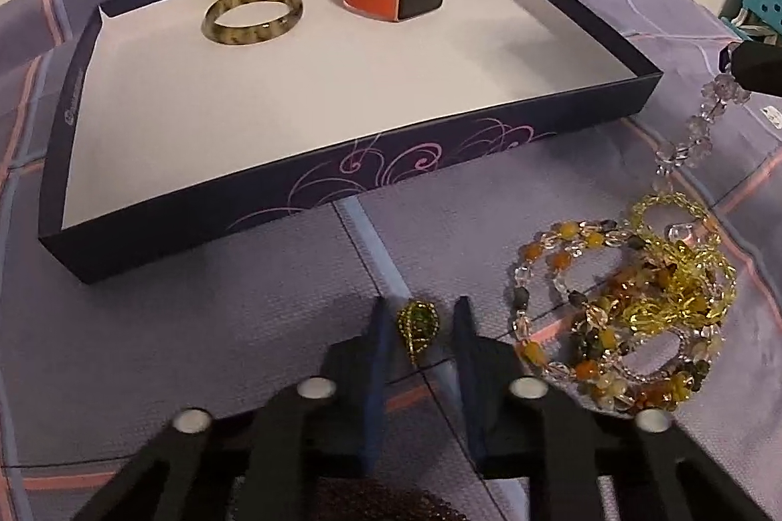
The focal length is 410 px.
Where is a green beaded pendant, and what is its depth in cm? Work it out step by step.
Position in the image: (417, 325)
Edges: (418, 299), (418, 363)
Apparent size = 363 − 299 = 64 px
Real size ≈ 2.1 cm
Depth = focal length × real size / apparent size = 410 × 2.1 / 64 = 13.5 cm
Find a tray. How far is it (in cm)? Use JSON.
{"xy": [349, 169], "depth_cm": 14.1}
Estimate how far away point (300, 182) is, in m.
0.13
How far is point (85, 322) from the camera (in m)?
0.11
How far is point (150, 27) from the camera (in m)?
0.20
